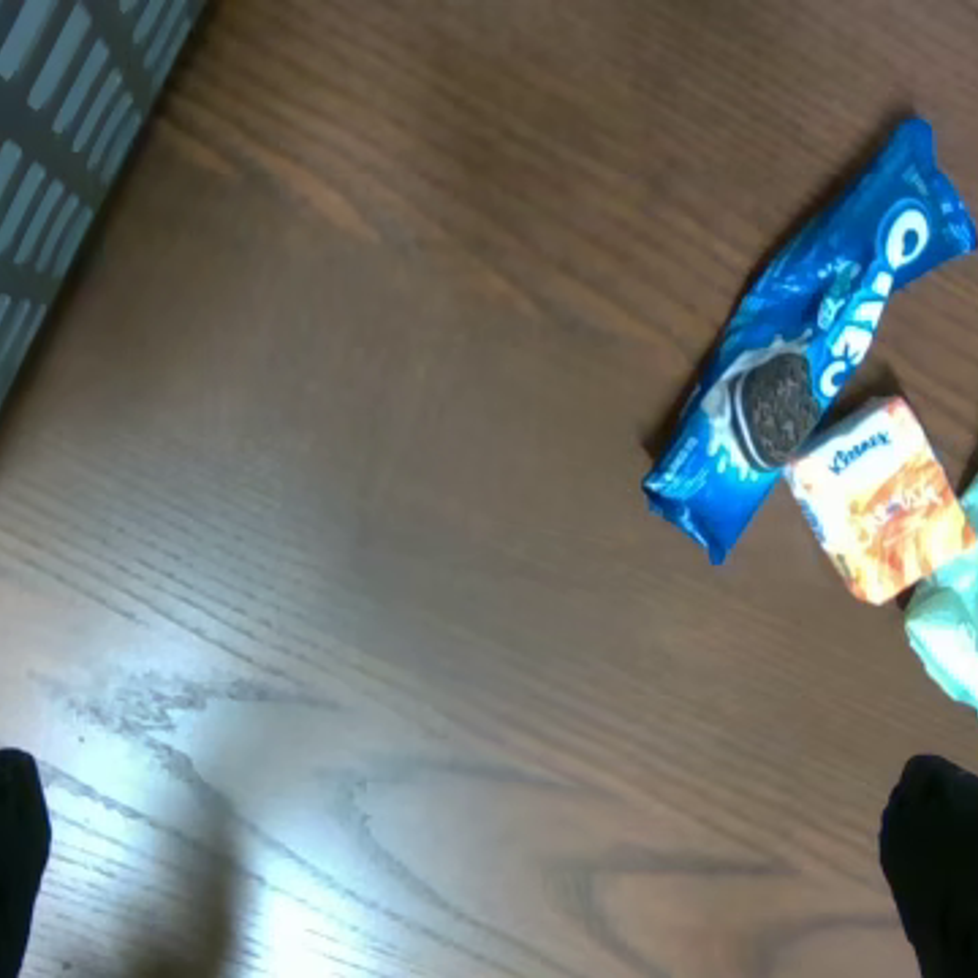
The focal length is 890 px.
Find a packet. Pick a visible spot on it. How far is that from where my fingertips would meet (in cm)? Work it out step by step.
Where the fingertips would meet: at (451, 802), depth ≈ 9.5 cm
Packet: at (897, 226), depth ≈ 34.2 cm
Forward = object depth - fingertip depth = 34.2 - 9.5 = 24.7 cm
Right of the fingertips ≈ 17.2 cm
Down from the fingertips ≈ -13.6 cm
Total distance = √(forward² + right² + down²) = √(24.7² + 17.2² + (-13.6)²) = 33.0 cm
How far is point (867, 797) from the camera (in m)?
0.405
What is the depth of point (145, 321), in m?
0.349
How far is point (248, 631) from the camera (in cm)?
36.5
